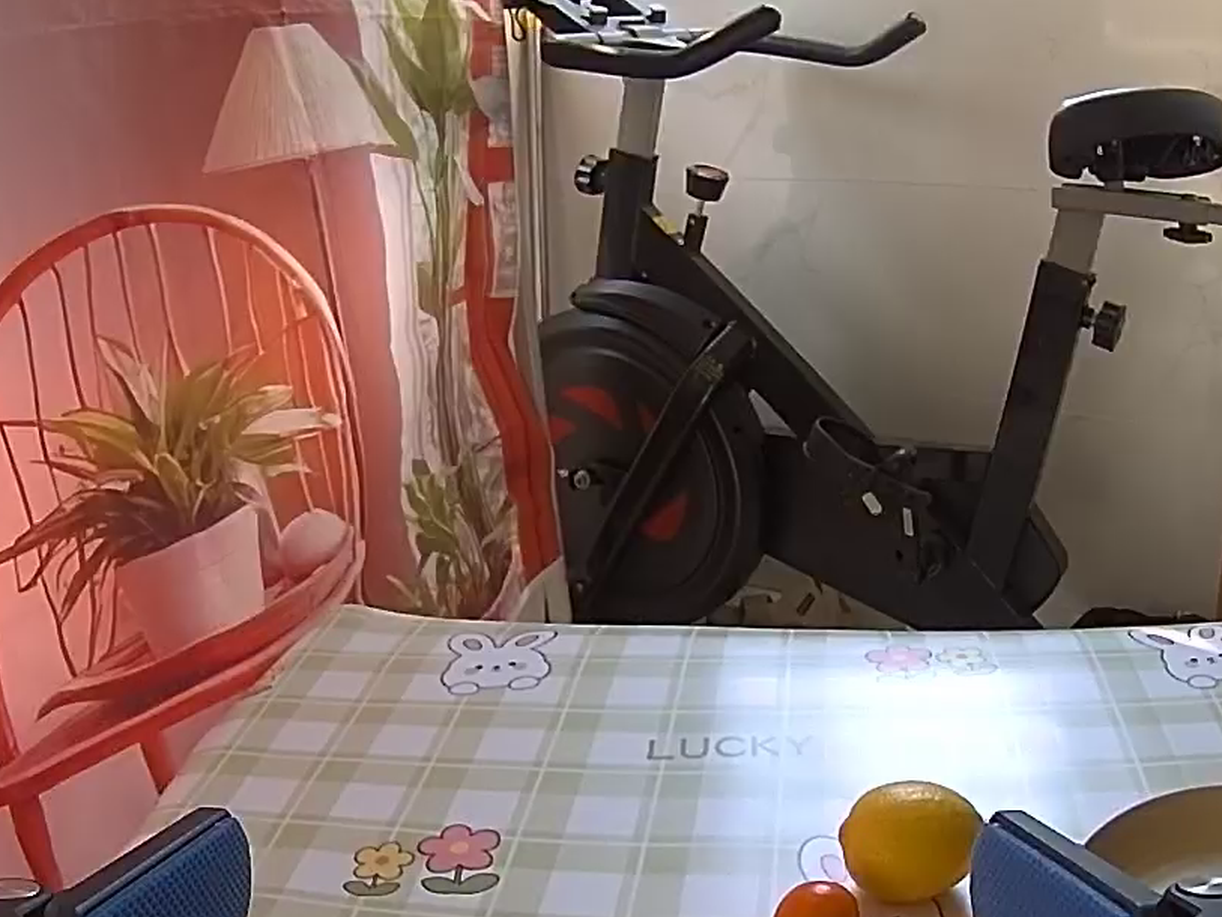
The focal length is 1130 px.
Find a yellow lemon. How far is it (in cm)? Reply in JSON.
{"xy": [908, 839], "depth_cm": 45.4}
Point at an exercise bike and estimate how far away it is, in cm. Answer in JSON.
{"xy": [707, 453], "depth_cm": 143.0}
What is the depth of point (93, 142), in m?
0.689
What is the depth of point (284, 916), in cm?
50.0
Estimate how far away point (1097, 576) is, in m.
1.475
